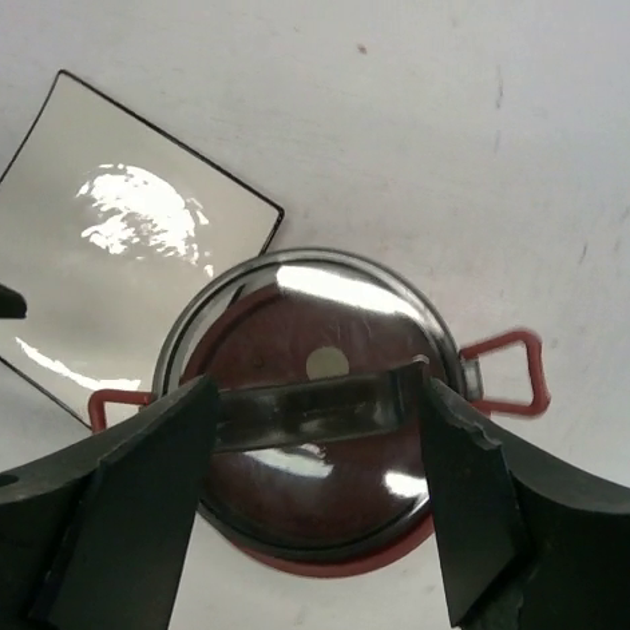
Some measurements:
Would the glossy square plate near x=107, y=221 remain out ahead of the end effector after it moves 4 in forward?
yep
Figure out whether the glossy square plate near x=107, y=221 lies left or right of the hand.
left
